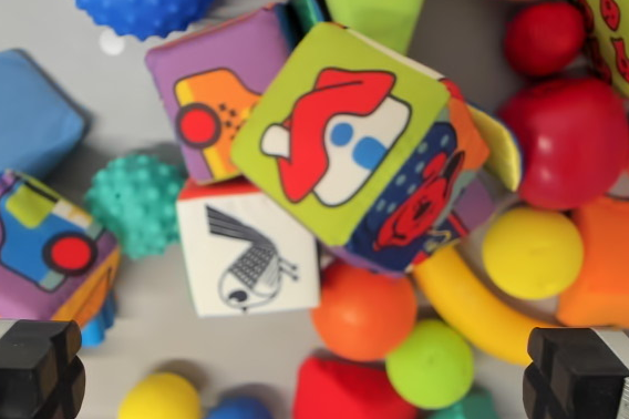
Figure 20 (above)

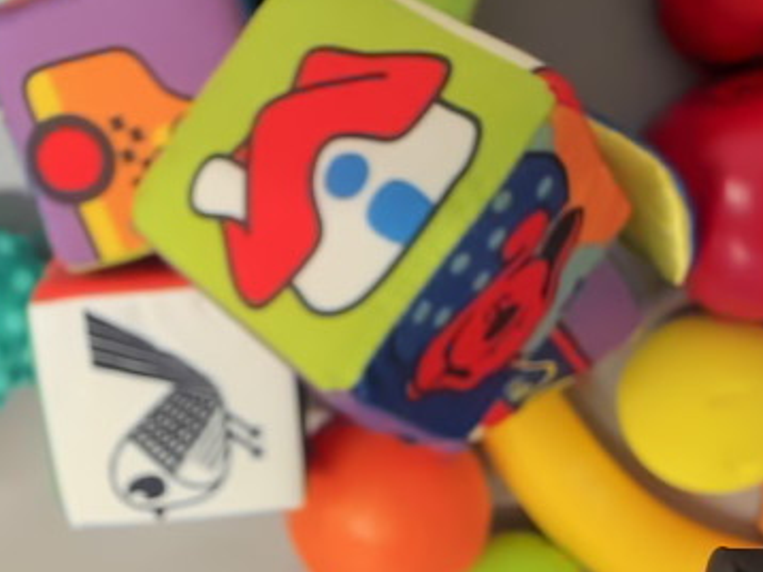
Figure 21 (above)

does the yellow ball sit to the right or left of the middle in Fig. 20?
right

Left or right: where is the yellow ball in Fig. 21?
right

